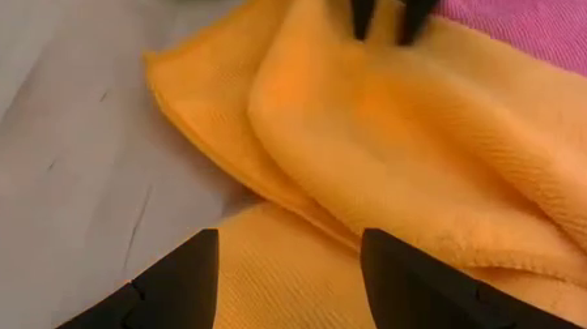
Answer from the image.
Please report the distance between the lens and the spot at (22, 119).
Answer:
15.6 centimeters
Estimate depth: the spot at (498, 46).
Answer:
19.2 centimeters
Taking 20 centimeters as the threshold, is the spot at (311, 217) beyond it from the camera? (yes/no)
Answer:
no
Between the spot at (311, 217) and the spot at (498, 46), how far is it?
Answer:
11.4 centimeters
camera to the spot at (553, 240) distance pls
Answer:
14.5 centimeters
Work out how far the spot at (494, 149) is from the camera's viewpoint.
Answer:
15.5 centimeters
